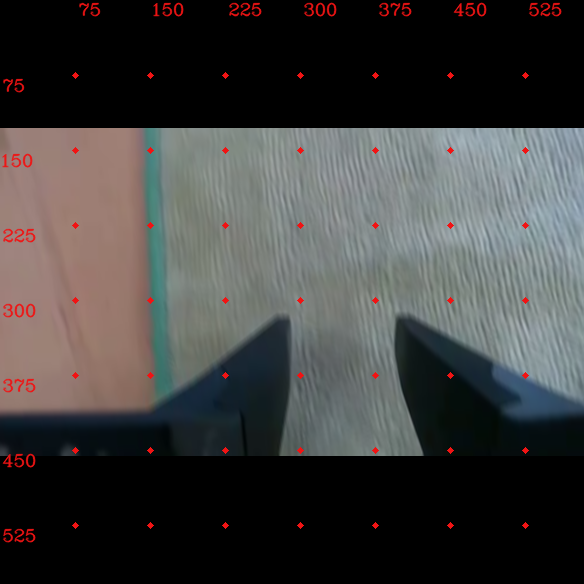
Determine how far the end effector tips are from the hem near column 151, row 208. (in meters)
0.082 metres
